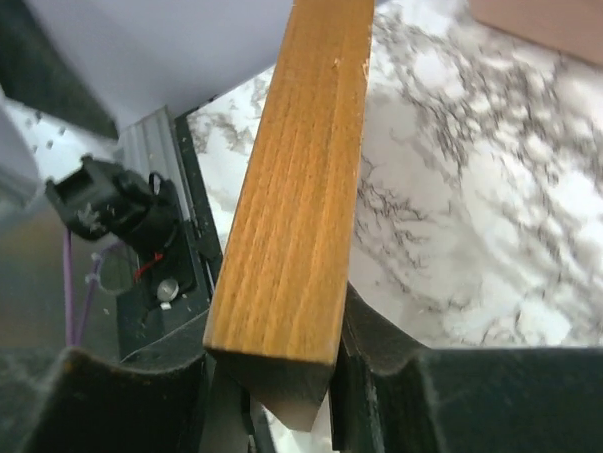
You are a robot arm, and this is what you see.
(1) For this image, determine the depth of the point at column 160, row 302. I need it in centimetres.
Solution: Roughly 47.6 cm from the viewpoint.
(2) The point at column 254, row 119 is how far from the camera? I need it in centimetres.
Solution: Its depth is about 60.2 cm.
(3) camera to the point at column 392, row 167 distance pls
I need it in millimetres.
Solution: Around 460 mm.
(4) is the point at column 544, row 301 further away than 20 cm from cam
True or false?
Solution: True
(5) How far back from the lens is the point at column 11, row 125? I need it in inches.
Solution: 25.1 in or so.
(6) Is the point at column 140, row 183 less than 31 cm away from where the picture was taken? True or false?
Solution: False
